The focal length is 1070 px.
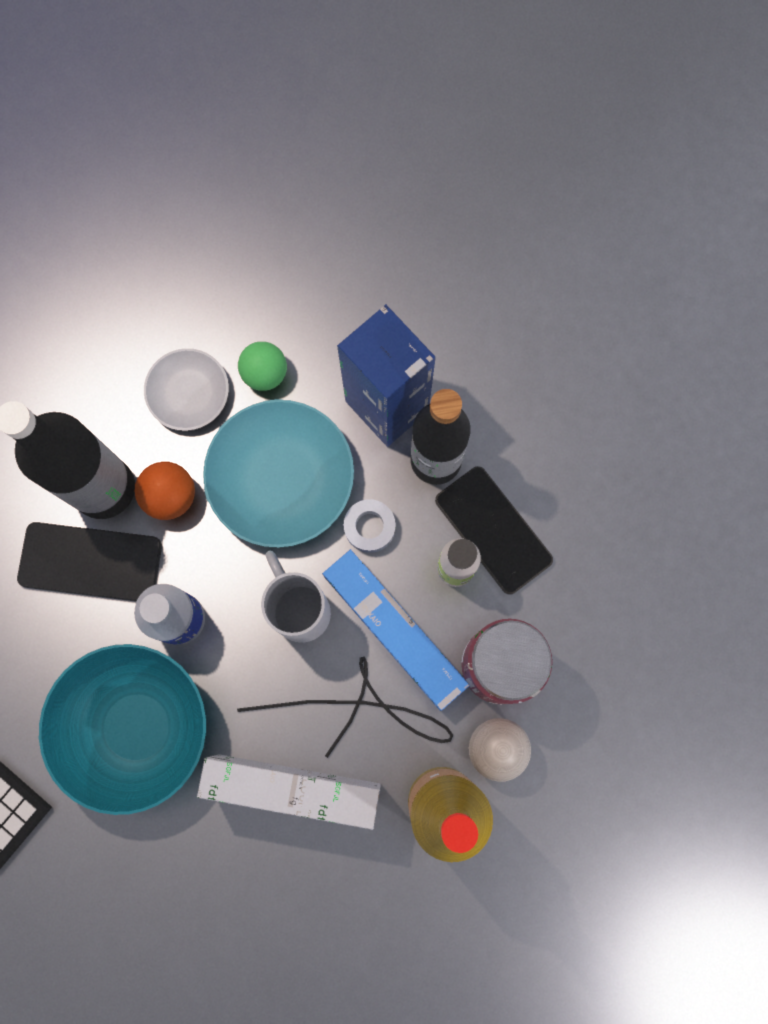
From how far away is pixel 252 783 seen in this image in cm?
108.6

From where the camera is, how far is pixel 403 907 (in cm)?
115.4

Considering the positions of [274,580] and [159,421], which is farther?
[159,421]

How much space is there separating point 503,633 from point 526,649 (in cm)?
2.8

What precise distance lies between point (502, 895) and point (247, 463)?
1.830 ft

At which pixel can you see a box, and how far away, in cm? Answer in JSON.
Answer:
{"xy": [289, 790], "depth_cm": 108.4}

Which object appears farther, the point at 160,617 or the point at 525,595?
the point at 525,595

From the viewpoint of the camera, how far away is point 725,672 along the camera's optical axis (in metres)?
1.197

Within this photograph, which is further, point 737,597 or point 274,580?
point 737,597

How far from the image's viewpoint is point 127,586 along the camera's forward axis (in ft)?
3.971

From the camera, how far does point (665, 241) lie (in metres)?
1.290

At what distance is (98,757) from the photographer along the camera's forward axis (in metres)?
1.176

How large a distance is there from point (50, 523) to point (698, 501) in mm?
746

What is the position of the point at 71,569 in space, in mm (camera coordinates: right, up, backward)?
(-355, -65, -1214)

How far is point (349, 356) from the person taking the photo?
3.471 feet

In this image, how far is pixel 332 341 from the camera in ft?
4.167

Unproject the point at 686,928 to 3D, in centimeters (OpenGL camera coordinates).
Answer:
(32.5, -44.8, -114.8)

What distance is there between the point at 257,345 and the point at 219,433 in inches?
4.30
